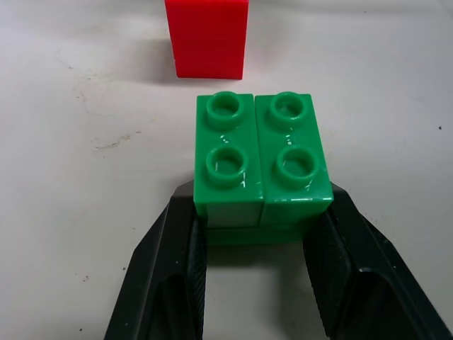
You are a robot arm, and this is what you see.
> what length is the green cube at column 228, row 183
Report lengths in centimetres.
About 3.8 cm.
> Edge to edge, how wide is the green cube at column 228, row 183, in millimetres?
About 17 mm.
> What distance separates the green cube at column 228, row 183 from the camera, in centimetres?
About 6.7 cm.
